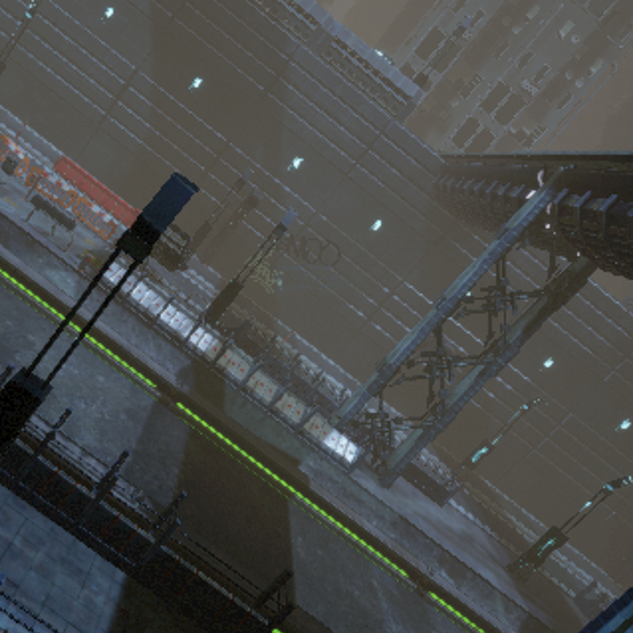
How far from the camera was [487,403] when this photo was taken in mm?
37781

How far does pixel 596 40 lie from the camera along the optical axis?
48.6m

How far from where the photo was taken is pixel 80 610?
341 inches

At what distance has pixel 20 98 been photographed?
31.5 m

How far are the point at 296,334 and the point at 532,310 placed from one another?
15.2 meters

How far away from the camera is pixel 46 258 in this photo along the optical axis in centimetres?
1918

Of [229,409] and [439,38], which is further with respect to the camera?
[439,38]

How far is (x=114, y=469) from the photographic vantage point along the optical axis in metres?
10.4

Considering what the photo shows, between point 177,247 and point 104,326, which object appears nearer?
point 104,326

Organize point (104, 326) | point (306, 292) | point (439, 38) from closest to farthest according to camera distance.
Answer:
point (104, 326), point (306, 292), point (439, 38)

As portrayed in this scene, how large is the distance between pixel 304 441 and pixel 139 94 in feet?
68.7

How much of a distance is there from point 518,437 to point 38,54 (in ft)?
110

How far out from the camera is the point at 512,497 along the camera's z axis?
130ft

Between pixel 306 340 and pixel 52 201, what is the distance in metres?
17.0

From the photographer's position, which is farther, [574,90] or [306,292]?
[574,90]

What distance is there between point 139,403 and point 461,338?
2290cm

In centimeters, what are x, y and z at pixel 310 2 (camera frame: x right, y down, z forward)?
(-47, -1606, 3246)

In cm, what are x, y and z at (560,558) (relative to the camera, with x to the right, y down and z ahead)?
(1195, 1220, 3515)

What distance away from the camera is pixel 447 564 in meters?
23.0

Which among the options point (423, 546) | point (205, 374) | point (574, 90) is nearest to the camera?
point (205, 374)

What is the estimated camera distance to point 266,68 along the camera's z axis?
1267 inches

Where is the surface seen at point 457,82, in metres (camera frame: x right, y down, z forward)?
(9.91, -17.21, 48.51)

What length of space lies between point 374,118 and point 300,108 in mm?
3789
